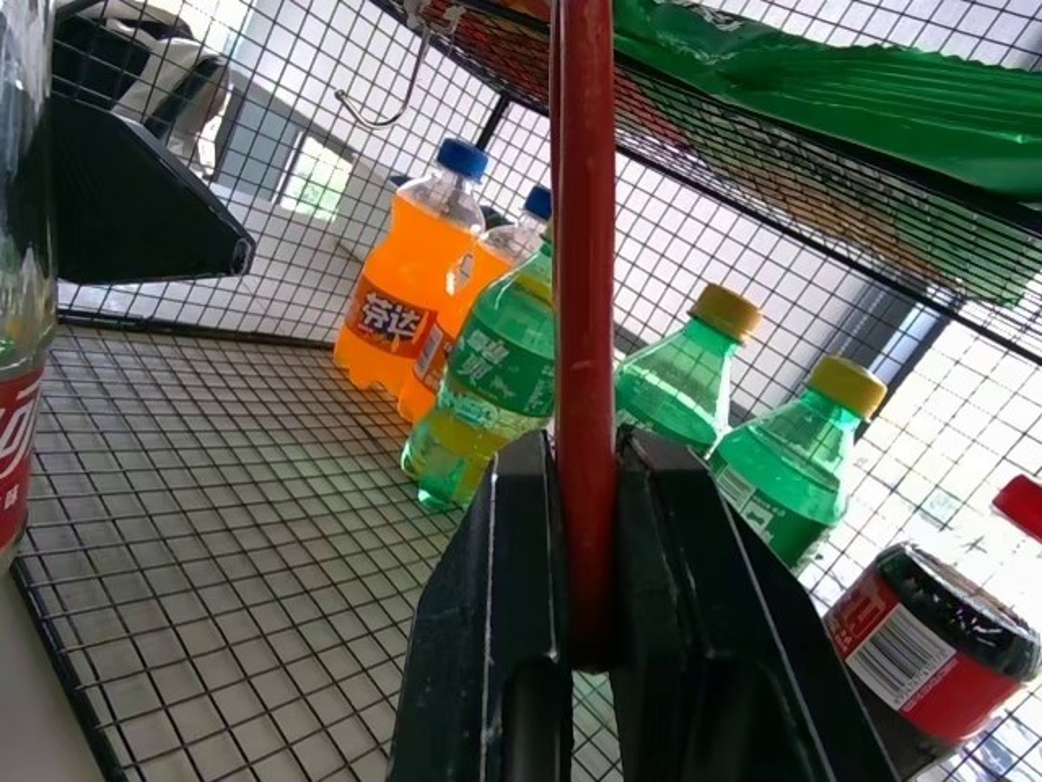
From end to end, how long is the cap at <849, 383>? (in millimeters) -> 29 millimeters
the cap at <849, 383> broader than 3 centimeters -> no
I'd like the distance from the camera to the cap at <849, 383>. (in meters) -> 0.264 meters
